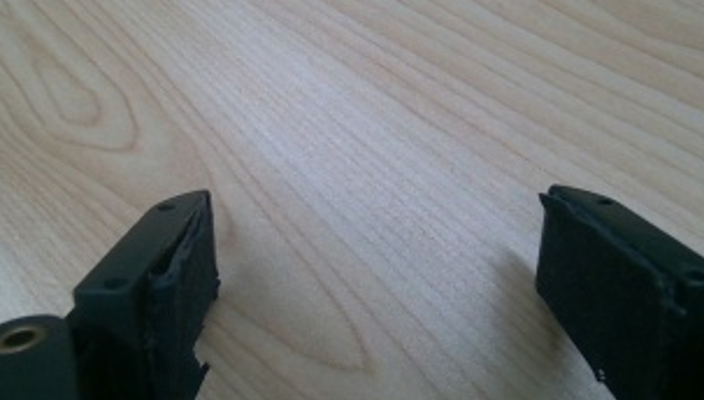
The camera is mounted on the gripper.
Measured from the camera, is point (154,96) farther than point (168,289)? Yes or no? Answer: Yes.
In this picture, how far from the camera is point (119,177)? No need to be exact. Answer: Roughly 0.12 meters.
From where this photo was taken, how far away is point (616,54)? No need to be exact. Answer: Roughly 0.14 meters.
What's the camera depth reading for point (84,138)? No need to be exact. Answer: Roughly 0.12 meters.
Compute the depth of point (5,19) in camera coordinates. No need to be exact. Answer: Roughly 0.14 meters.
